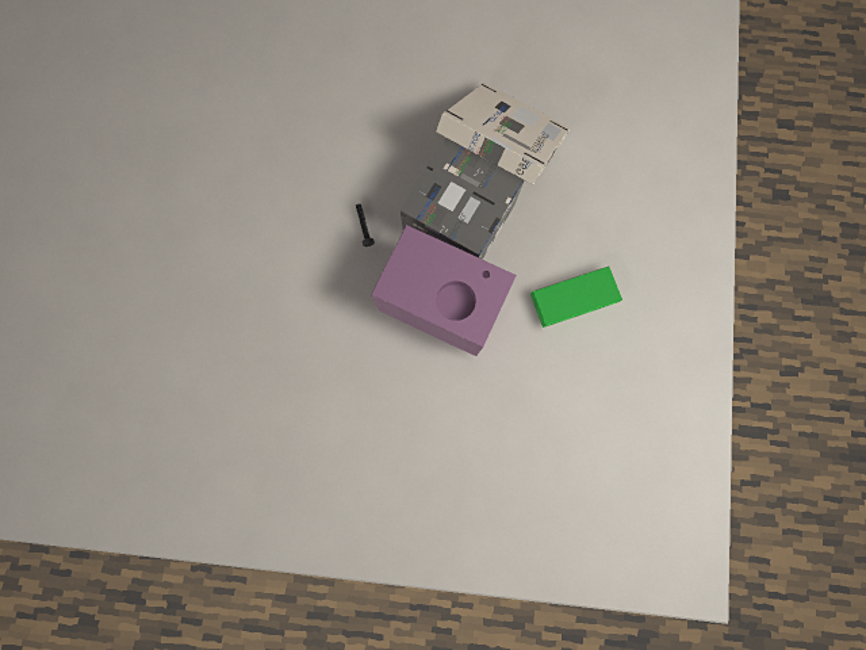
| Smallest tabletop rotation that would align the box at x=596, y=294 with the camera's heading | 70° |
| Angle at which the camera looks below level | 80° |
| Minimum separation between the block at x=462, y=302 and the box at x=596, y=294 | 0.02 metres |
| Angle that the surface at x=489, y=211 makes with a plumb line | 90° |
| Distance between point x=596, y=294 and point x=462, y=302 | 0.13 metres |
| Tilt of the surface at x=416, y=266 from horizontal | 0° |
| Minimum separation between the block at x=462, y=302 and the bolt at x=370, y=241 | 0.03 metres |
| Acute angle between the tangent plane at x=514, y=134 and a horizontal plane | 38° |
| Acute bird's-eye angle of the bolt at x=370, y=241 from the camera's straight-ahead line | 17° |
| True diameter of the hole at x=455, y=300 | 0.03 metres |
